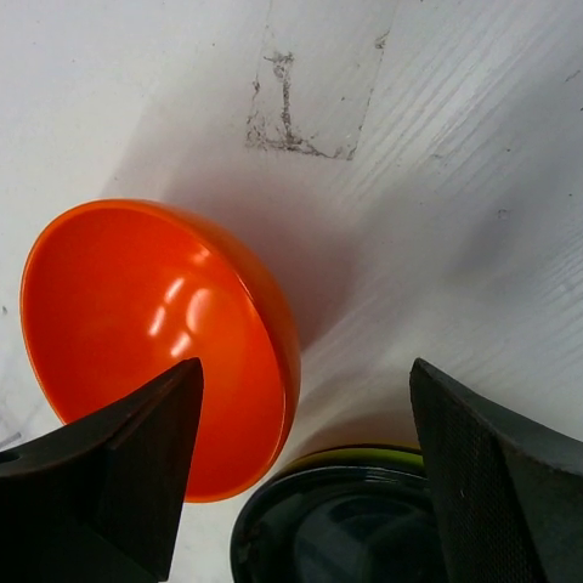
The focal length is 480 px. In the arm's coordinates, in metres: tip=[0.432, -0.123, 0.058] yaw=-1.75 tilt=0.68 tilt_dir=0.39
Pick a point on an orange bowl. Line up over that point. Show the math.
Orange bowl: at (136, 286)
Spot straight below the gripper: (302, 356)
Gap right in the picture ≈ -0.075 m
Gap up in the picture ≈ 0.011 m
Picture right, in the arm's axes = (cos(yaw), sin(yaw)) = (cos(-1.75), sin(-1.75)) = (-0.178, -0.984)
Picture up, in the arm's axes = (-sin(yaw), cos(yaw)) = (0.984, -0.178)
Move = gap right · picture right + gap up · picture up = -0.075 · (-0.178, -0.984) + 0.011 · (0.984, -0.178) = (0.024, 0.072) m
New position = tip + move = (0.432, -0.123) + (0.024, 0.072) = (0.456, -0.051) m
Length of the move = √(0.024² + 0.072²) = 0.076 m
Lined up before moving (within 0.02 m)? 0.076 ≥ 0.02, so no
